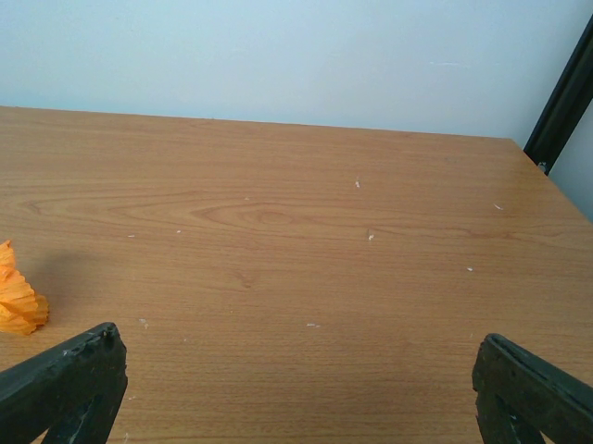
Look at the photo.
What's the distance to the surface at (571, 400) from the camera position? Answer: about 60 mm
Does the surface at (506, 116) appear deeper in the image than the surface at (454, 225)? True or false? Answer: true
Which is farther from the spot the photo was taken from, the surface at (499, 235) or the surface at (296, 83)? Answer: the surface at (296, 83)
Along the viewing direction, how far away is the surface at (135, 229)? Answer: about 281 mm
